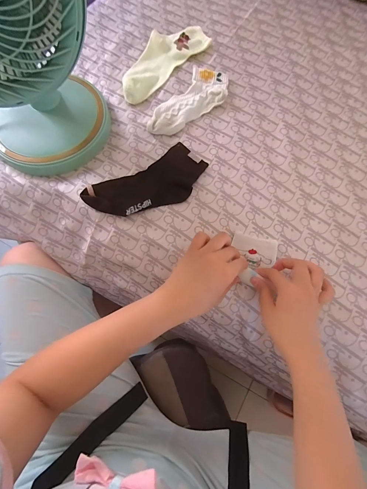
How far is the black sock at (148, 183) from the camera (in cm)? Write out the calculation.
Endpoints: (98, 211), (204, 161)
Real span ≈ 20.2 cm
Span in pixels = √((204 − 98)² + (211 − 161)²) = 117 px
Focal length ≈ 250 px
Depth = focal length × real span ÷ span in pixels = 250 × 20.2 ÷ 117 = 43.2 cm
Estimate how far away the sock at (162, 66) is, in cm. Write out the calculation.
Endpoints: (122, 92), (200, 27)
Real span ≈ 20.5 cm
Span in pixels = √((200 − 122)² + (92 − 27)²) = 102 px
Depth = focal length × real span ÷ span in pixels = 250 × 20.5 ÷ 102 = 50.2 cm
